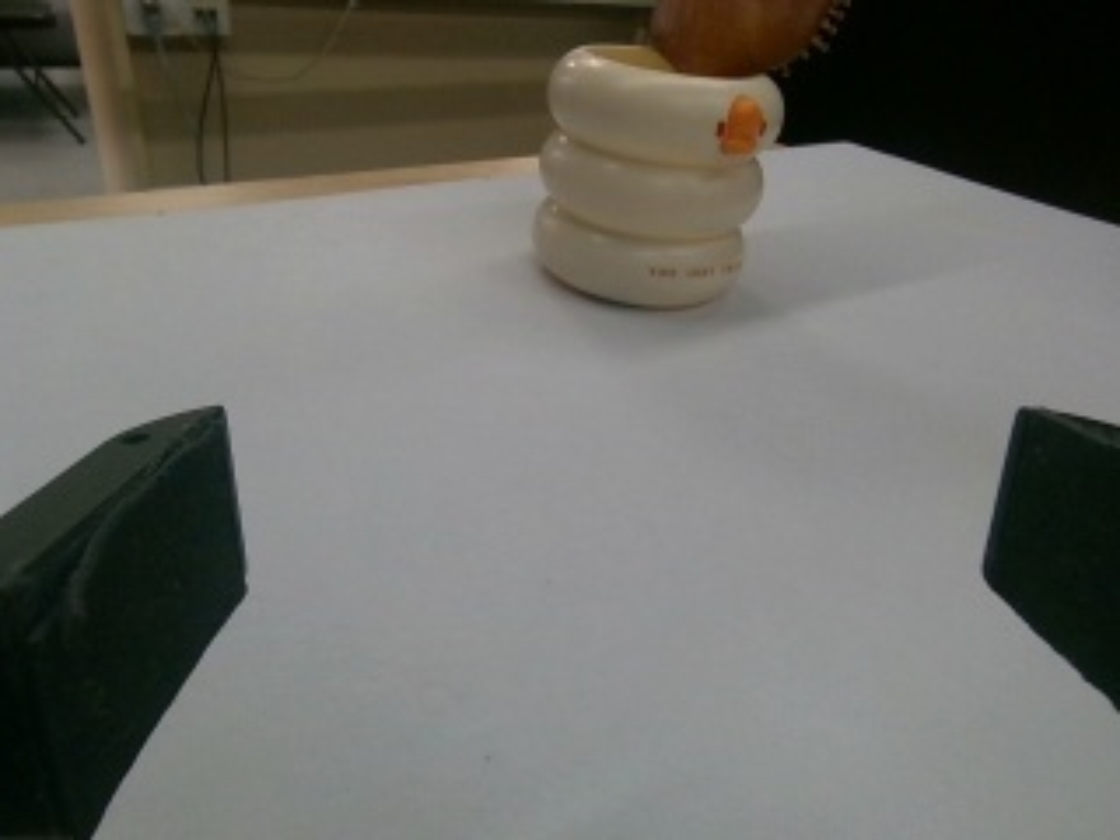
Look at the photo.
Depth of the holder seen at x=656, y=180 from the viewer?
31.6 centimeters
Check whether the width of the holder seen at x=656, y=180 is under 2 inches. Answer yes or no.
no
